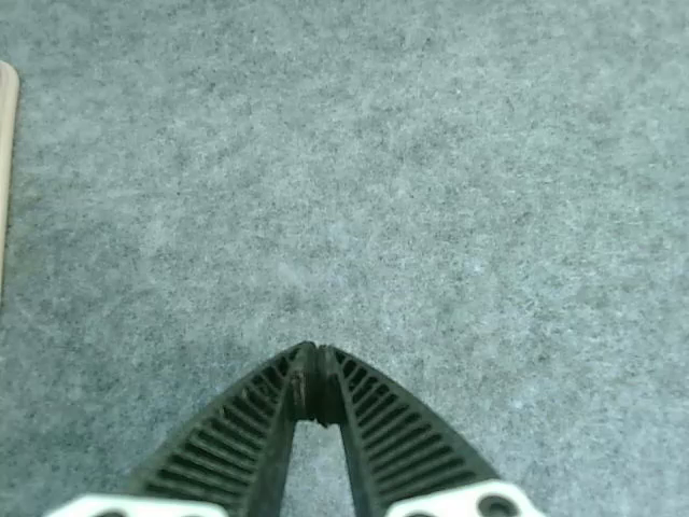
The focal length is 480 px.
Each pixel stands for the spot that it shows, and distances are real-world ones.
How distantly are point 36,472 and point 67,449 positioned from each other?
12 millimetres

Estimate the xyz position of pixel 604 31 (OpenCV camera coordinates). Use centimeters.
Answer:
(11.7, -10.5, 22.4)

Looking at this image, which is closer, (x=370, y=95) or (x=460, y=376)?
(x=460, y=376)

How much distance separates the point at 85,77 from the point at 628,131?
9.56 inches

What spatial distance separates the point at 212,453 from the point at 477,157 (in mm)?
158

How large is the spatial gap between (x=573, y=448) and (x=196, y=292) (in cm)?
14.0

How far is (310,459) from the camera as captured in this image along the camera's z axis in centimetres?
16.1

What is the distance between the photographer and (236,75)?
222mm

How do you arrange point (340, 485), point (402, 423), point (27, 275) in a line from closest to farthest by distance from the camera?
point (402, 423) → point (340, 485) → point (27, 275)

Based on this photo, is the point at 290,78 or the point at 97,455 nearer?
the point at 97,455

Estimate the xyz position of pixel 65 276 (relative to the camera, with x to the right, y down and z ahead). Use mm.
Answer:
(-110, 7, 186)

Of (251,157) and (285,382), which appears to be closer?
(285,382)

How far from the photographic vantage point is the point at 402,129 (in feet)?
0.680

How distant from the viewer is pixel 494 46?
223 mm

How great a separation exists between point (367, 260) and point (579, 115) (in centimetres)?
11.2

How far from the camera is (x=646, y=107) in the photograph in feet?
0.681

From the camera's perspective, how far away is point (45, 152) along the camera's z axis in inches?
8.27

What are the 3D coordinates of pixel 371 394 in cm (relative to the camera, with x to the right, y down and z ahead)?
(0.4, 2.9, 10.5)

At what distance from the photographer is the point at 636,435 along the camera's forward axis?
15.8 cm

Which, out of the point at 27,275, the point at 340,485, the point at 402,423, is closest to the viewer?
the point at 402,423

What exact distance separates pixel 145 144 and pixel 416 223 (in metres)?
0.120

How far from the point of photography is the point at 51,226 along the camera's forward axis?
0.195 meters

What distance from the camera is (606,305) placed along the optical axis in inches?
6.89
